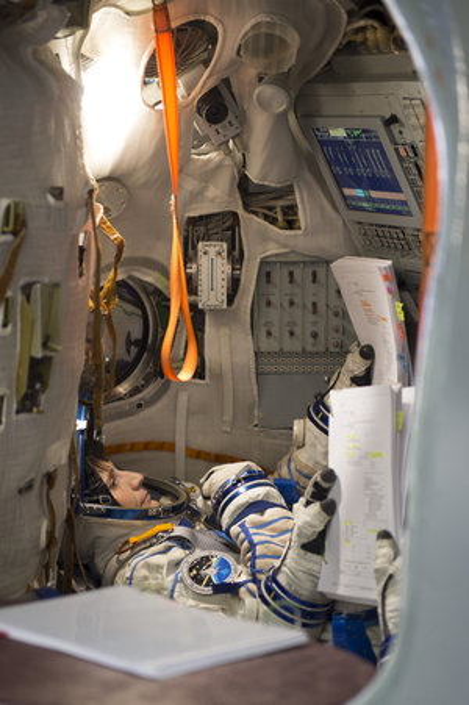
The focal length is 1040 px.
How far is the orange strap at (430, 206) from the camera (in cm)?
204.3
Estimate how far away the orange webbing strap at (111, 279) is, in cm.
377.1
